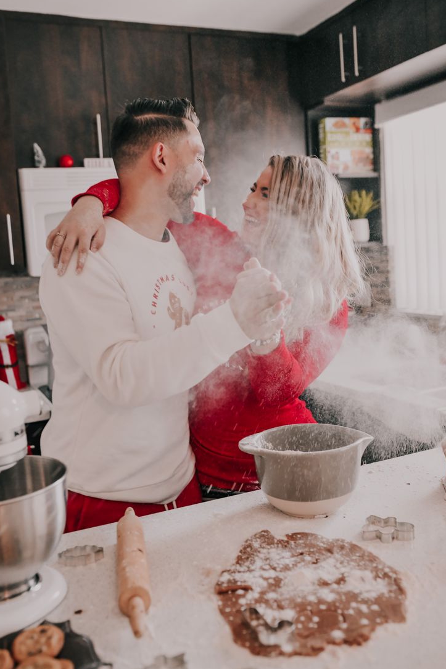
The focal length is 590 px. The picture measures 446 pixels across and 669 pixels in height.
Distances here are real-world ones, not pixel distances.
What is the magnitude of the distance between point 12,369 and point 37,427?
1.76 feet

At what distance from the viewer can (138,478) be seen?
50.7 inches

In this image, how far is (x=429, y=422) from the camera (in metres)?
2.10

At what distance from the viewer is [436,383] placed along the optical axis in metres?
2.46

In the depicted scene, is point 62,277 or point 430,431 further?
point 430,431

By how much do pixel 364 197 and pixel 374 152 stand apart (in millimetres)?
237

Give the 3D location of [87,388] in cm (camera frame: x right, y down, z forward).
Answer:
(-29, 11, 125)

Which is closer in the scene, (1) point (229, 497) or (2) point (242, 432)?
(1) point (229, 497)

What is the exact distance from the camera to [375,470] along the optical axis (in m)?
1.28

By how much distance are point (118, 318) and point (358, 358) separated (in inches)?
72.9

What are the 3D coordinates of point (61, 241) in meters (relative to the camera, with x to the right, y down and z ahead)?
(-0.33, -0.19, 1.21)

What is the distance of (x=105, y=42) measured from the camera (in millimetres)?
2896

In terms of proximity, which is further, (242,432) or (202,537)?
(242,432)

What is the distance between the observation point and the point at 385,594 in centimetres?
80

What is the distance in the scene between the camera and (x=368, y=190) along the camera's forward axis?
3134 mm

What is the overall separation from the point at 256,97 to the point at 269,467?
8.38 feet

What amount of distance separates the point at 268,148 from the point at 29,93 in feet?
3.98

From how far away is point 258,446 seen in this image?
1130 mm

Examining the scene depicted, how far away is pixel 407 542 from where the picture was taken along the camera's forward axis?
3.14ft

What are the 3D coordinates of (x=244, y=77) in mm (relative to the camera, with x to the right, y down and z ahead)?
(114, -1354, 3118)

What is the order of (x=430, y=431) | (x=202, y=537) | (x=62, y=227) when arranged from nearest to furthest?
(x=202, y=537) < (x=62, y=227) < (x=430, y=431)

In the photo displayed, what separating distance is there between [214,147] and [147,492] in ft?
7.11

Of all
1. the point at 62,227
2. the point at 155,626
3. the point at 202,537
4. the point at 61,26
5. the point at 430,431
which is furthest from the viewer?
the point at 61,26
